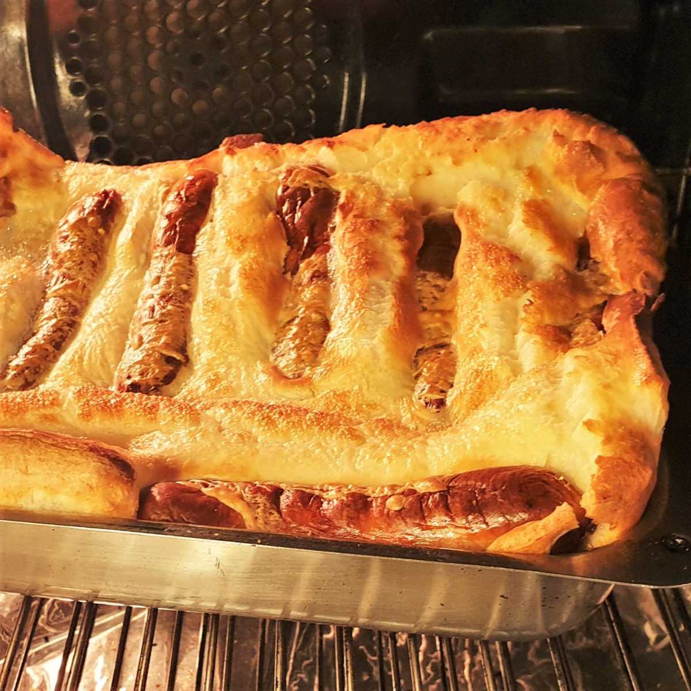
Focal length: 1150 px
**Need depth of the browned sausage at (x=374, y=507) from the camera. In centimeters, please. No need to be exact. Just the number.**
33

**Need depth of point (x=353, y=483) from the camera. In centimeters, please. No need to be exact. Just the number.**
34

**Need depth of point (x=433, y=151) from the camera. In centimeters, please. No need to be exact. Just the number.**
42

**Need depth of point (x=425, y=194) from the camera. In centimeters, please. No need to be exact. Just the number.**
42

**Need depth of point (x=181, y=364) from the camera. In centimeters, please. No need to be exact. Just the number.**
38

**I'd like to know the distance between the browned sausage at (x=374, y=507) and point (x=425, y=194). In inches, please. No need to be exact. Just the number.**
5

